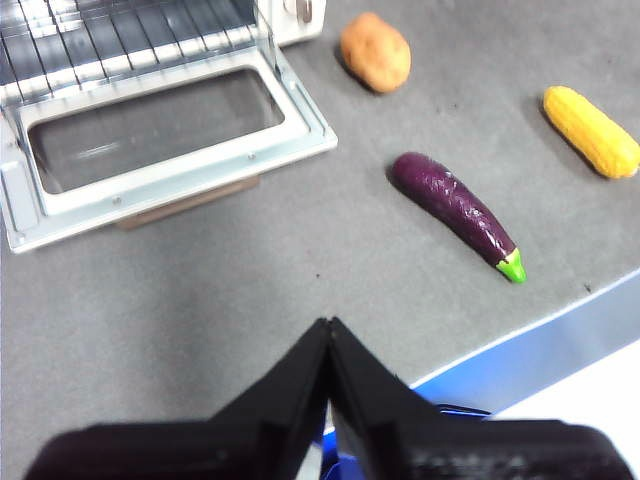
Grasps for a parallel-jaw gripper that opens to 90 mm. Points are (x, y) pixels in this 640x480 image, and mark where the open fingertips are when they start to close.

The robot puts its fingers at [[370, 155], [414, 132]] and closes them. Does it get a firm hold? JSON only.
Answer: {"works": false, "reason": "misses"}

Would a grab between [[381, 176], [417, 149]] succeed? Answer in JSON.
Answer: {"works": false, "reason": "off_balance"}

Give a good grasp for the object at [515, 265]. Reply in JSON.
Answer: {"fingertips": [[452, 254], [504, 215]]}

